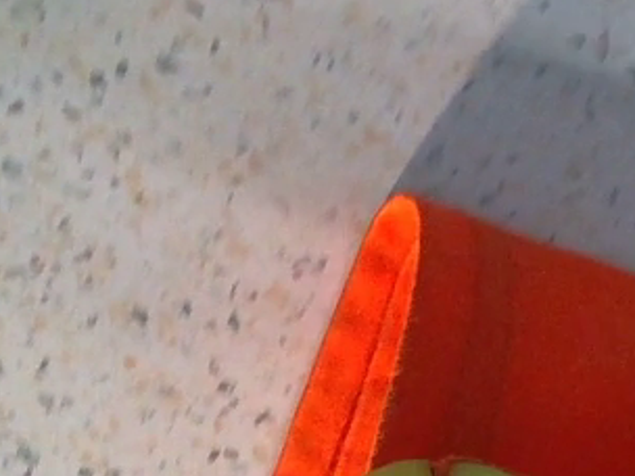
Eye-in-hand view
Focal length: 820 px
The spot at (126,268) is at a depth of 6.1 in.
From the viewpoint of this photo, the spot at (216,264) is 6.2 in away.
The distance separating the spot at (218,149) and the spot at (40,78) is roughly 1.3 in.
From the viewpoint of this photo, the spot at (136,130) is 6.1 in away.
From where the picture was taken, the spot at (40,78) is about 6.0 in away.
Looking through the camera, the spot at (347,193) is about 6.2 in away.
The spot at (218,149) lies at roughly 6.1 in from the camera.
